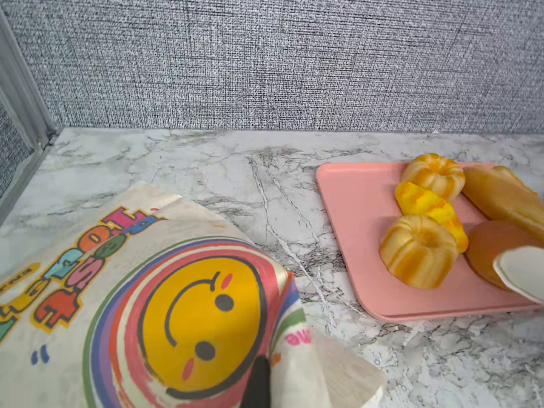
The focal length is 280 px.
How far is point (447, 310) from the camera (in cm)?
34.7
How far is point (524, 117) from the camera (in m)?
0.678
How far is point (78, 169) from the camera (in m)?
0.451
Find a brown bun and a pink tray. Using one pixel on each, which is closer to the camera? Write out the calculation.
Brown bun: at (494, 238), depth ≈ 37.6 cm
Pink tray: at (358, 186), depth ≈ 48.2 cm
Comparison: 37.6 < 48.2
Answer: brown bun
